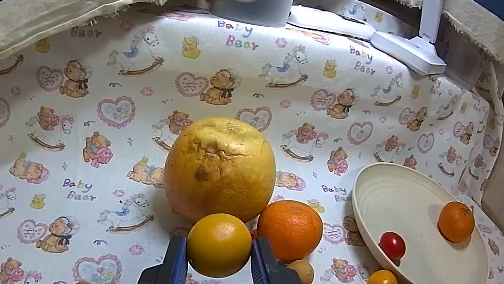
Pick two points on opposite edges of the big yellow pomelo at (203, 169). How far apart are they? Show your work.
True span ≈ 8.0 cm
Edge pixels: (165, 169), (275, 169)
Span in the image = 275 - 165 = 110 px
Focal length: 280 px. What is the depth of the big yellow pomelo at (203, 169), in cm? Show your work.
Depth = focal length · true span / span in the image = 280 · 8.0 / 110 = 20.4 cm
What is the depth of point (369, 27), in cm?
28.2
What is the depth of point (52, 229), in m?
0.200
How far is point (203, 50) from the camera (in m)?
0.219
